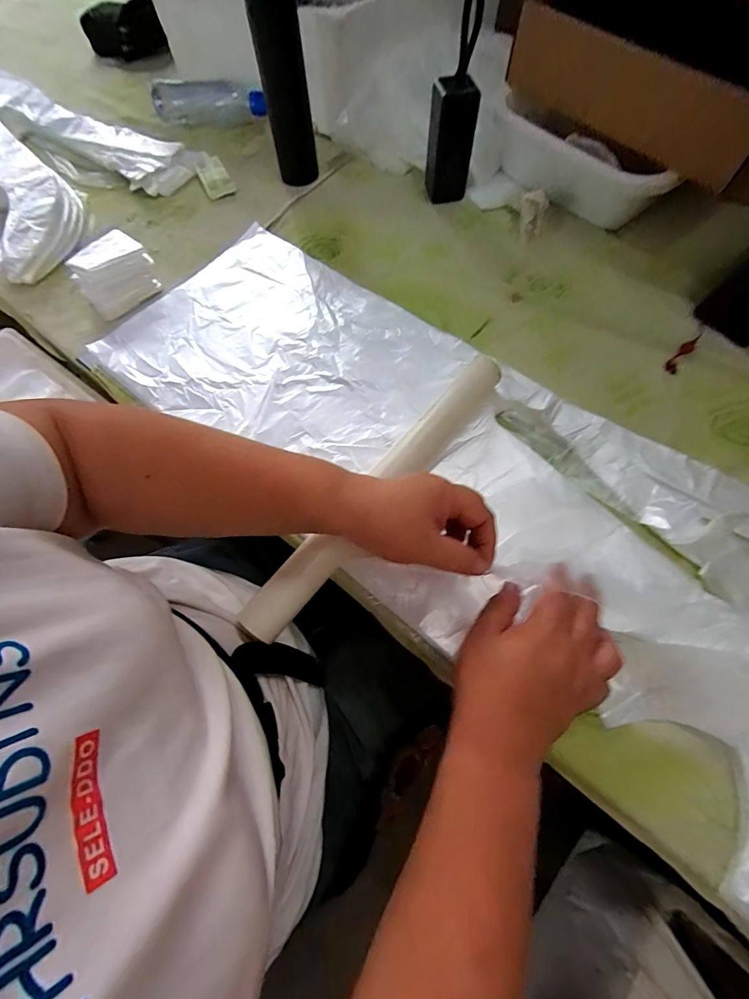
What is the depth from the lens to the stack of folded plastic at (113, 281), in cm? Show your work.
Edges: (91, 242), (138, 308)
Physical size across the line of sight ≈ 11.0 cm
Size in the image = √((138 − 91)² + (308 − 242)²) = 81 px
Focal length ≈ 390 px
Distance from the camera = focal length × physical size ÷ size in the image = 390 × 11.0 ÷ 81 = 53.0 cm
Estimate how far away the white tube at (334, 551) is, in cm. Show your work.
Edges: (499, 366), (245, 638)
Physical size across the line of sight ≈ 36.9 cm
Size in the image = √((499 − 245)² + (638 − 366)²) = 372 px
Distance from the camera = focal length × physical size ÷ size in the image = 390 × 36.9 ÷ 372 = 38.7 cm
